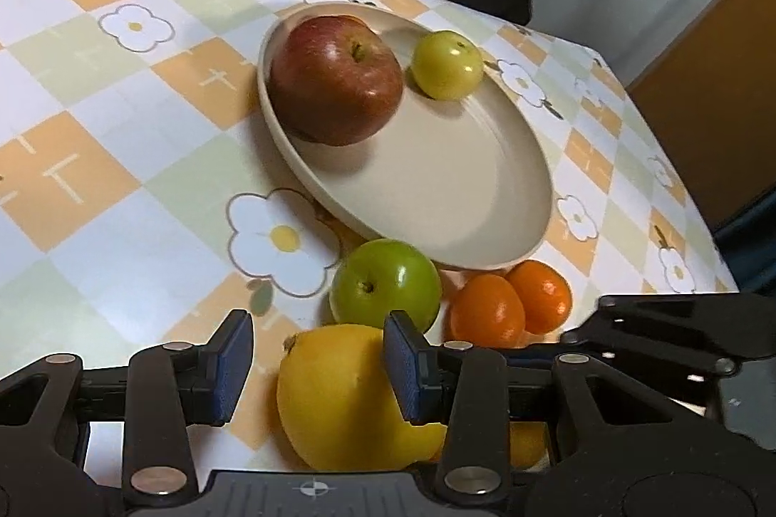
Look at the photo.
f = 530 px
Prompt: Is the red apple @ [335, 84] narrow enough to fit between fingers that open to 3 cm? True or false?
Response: false

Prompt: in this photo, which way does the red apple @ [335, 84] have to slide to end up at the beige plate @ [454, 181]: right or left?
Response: right

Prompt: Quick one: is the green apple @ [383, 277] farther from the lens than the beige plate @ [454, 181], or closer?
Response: closer

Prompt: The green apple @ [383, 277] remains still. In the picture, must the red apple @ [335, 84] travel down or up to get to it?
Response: down

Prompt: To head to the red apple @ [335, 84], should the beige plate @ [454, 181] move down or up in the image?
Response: up

